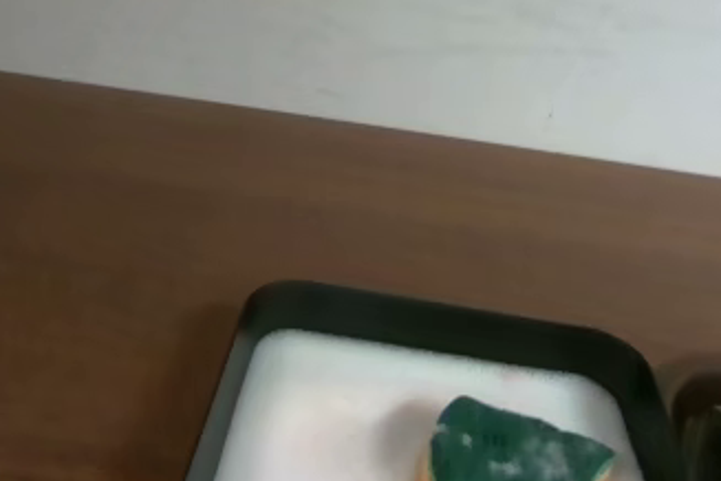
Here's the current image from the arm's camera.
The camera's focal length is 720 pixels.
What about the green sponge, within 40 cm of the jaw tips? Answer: Yes.
